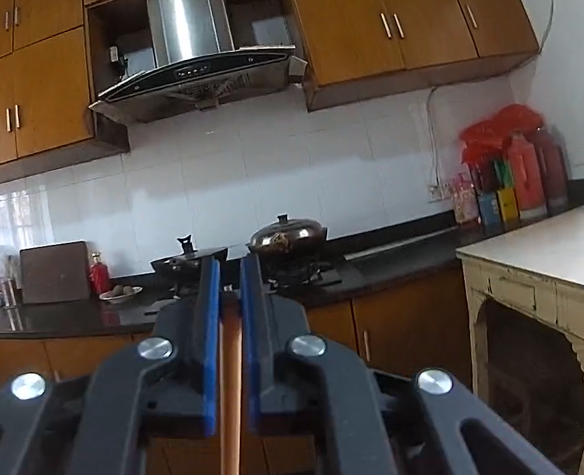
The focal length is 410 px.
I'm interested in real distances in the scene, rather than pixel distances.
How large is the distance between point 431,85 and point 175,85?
1.16m

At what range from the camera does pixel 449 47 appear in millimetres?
1445

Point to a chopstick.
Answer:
[230,453]

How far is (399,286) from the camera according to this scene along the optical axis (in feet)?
4.27

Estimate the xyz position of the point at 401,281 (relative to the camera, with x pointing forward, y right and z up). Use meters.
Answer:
(1.301, 0.355, -0.150)

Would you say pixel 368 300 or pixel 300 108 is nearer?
pixel 368 300

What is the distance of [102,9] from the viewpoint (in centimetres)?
144.0

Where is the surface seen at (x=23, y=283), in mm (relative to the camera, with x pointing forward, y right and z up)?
(1746, -1328, -287)

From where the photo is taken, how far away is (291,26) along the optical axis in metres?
1.62

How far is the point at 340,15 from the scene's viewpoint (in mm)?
1420

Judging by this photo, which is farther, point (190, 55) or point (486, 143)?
point (486, 143)

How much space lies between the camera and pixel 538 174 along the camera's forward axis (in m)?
1.46

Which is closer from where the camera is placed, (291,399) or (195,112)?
(291,399)

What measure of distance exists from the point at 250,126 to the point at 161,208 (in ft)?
1.82

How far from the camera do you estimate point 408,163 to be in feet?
5.99

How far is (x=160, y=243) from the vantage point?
1819 mm

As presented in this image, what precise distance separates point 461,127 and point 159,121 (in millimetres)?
1451

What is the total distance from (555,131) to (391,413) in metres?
1.97
